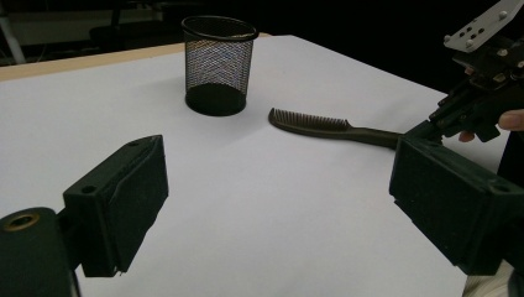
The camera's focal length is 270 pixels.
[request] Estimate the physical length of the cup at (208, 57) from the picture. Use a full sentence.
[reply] The real-world length of the cup at (208, 57) comes to approximately 12.7 centimetres.
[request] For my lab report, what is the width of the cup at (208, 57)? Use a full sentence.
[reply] The true width of the cup at (208, 57) is 7.6 centimetres.
